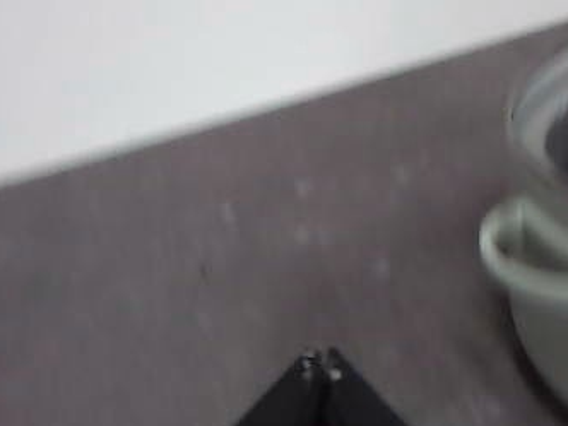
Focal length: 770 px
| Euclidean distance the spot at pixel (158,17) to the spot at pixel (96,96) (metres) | 0.097 |
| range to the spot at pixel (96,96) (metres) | 0.767 |
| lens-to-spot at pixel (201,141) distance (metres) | 0.737 |
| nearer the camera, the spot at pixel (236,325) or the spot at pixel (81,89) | spot at pixel (236,325) |
